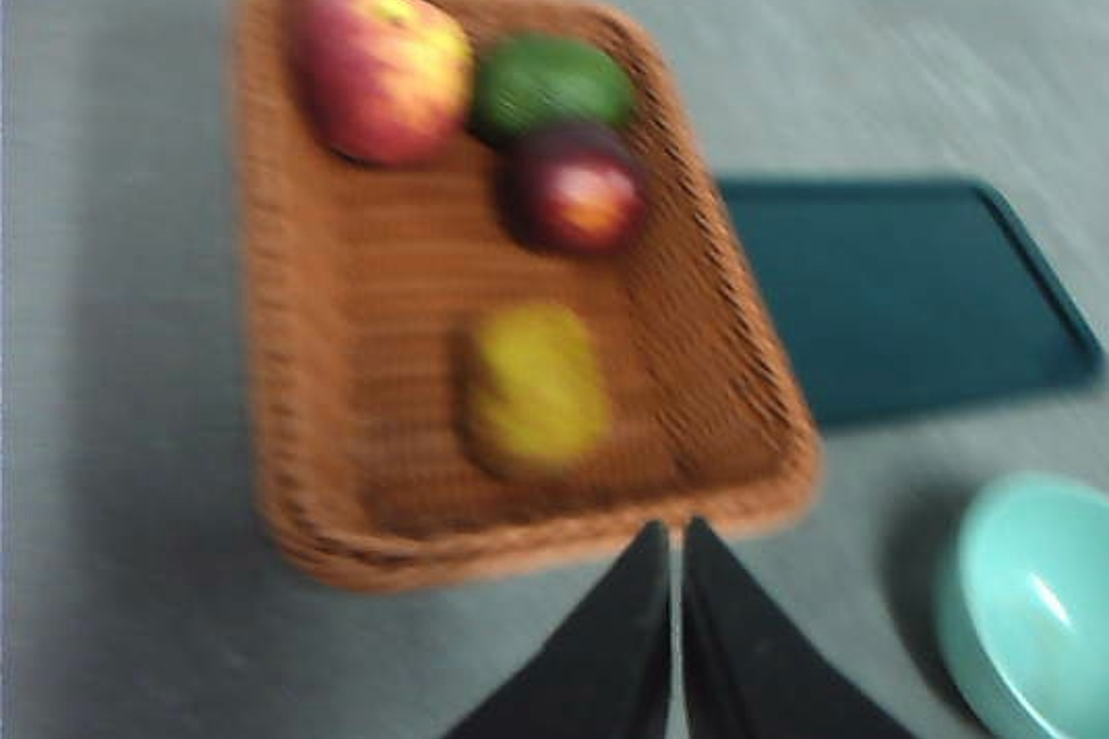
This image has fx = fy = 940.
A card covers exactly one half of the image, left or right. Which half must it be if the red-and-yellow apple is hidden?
left

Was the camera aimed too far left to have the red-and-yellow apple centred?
no

